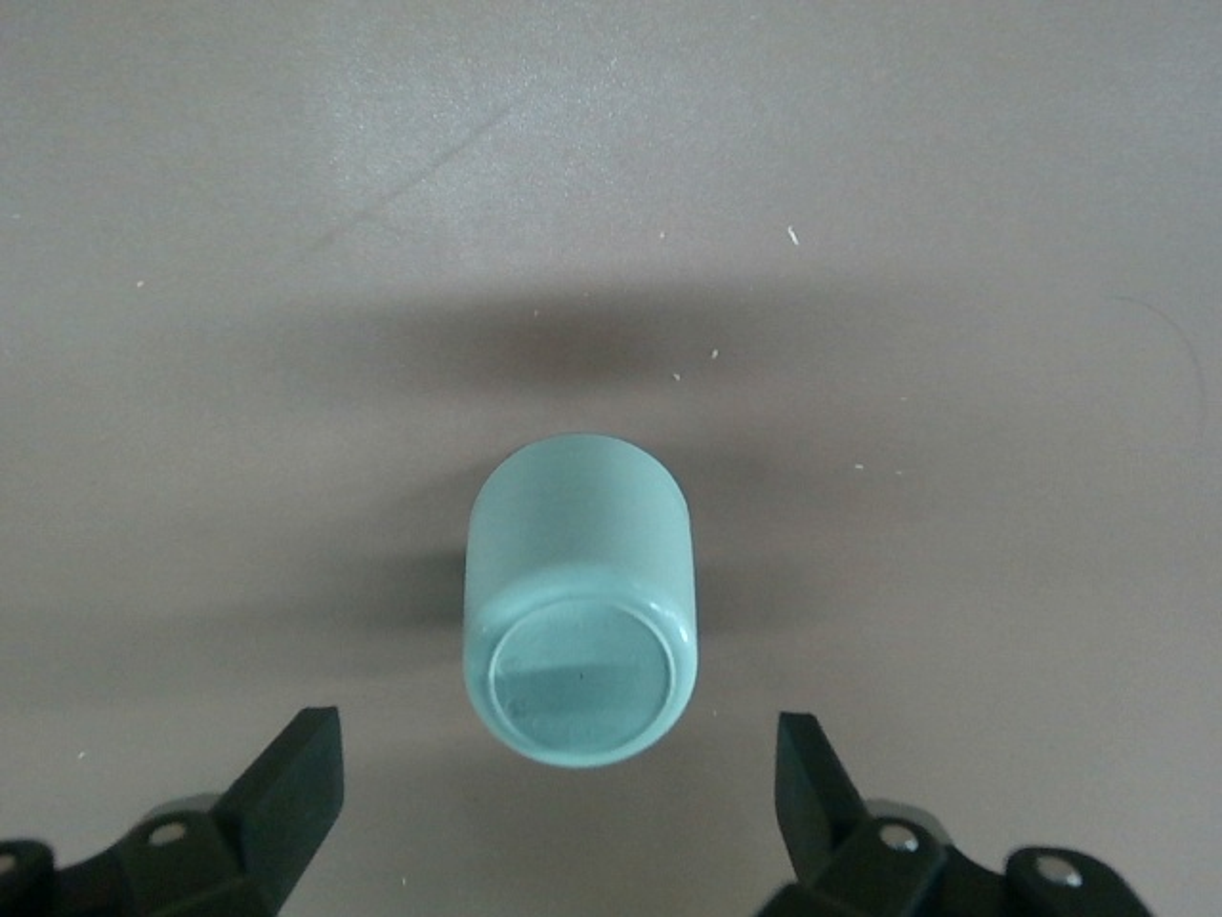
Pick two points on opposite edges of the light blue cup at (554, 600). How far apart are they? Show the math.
Real size: about 5.8 cm
Edges: (464, 600), (694, 600)
Size in the image = 694 - 464 = 230 px
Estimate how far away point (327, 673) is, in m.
0.27
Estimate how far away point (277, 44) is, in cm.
20.3
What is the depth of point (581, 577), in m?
0.17
